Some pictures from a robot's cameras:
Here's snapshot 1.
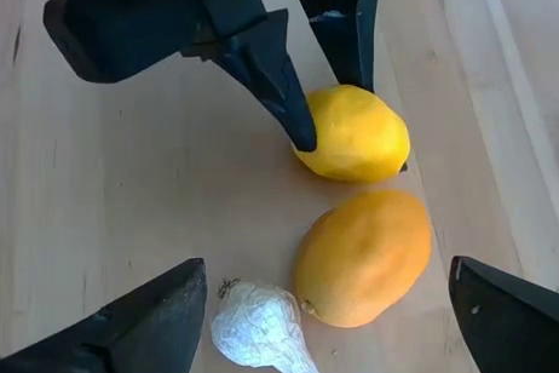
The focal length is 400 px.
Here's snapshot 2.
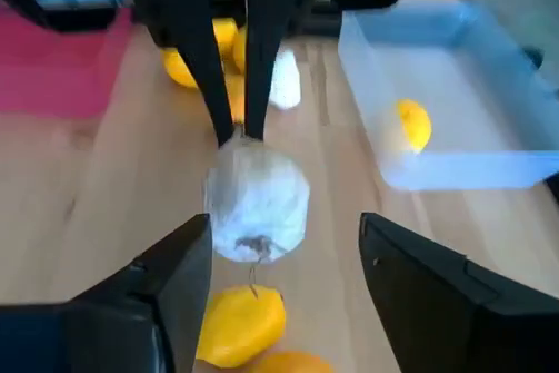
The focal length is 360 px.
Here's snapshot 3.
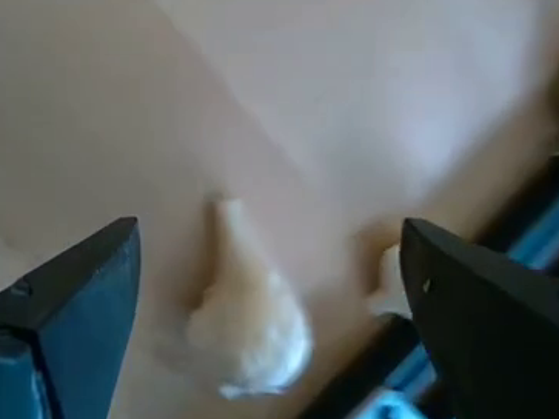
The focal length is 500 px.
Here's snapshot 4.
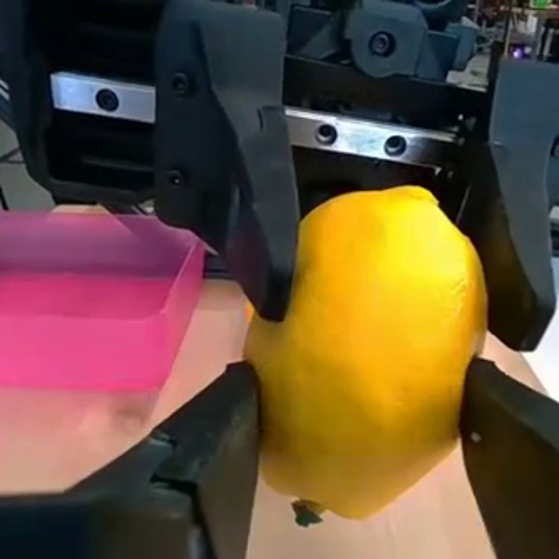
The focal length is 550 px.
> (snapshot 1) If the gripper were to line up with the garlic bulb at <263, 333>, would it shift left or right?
Left
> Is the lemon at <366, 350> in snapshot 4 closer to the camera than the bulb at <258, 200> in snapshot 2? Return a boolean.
True
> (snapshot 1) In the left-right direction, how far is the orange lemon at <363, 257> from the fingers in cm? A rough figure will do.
2 centimeters to the right
